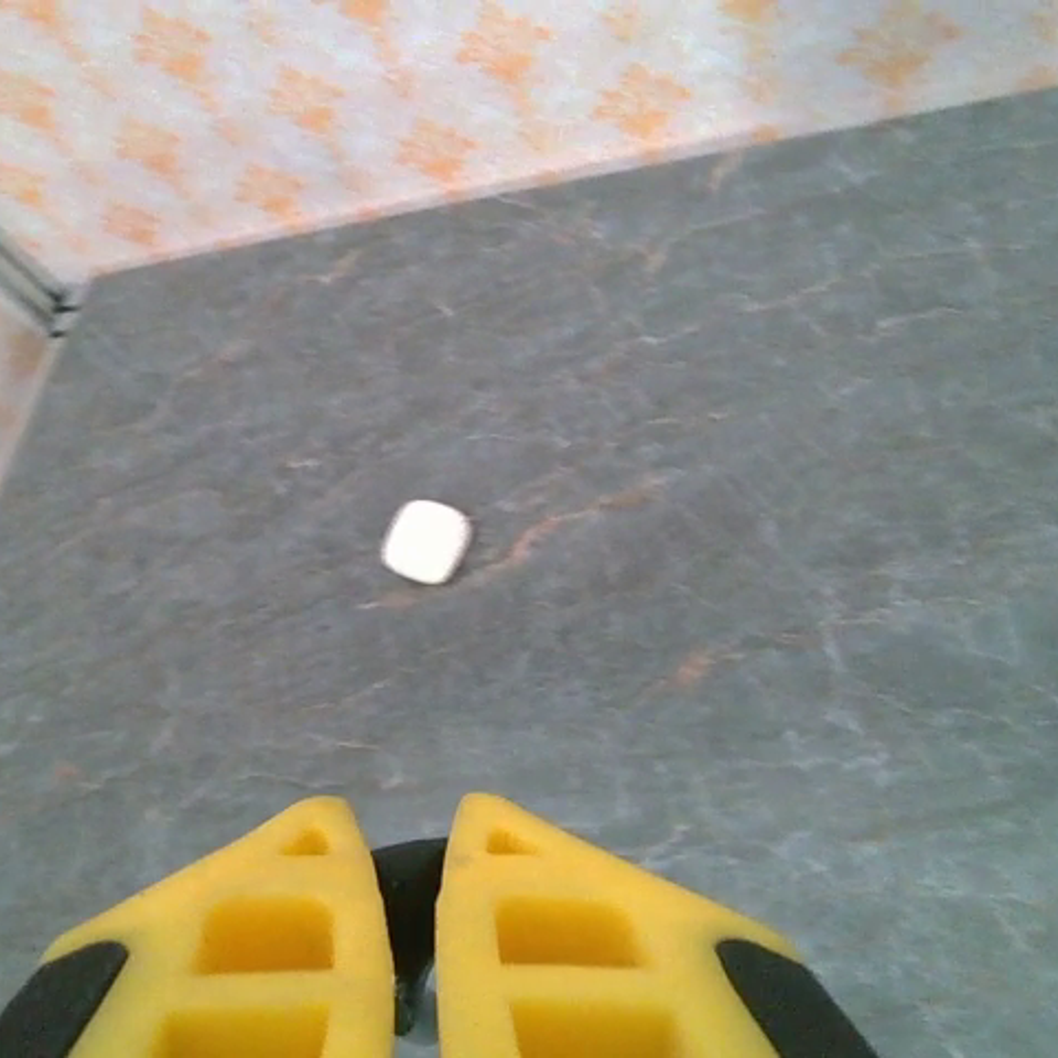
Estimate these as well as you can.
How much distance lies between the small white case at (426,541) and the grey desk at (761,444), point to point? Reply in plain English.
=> Best guess: 18.3 cm.
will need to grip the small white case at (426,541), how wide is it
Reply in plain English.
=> Somewhere near 4.8 cm.
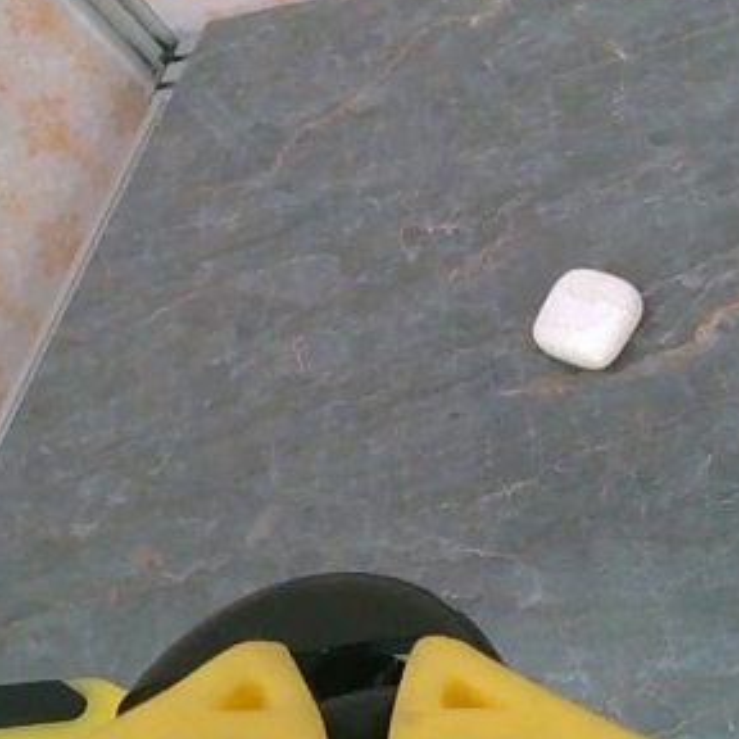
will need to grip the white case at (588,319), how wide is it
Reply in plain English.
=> Somewhere near 4.4 cm.
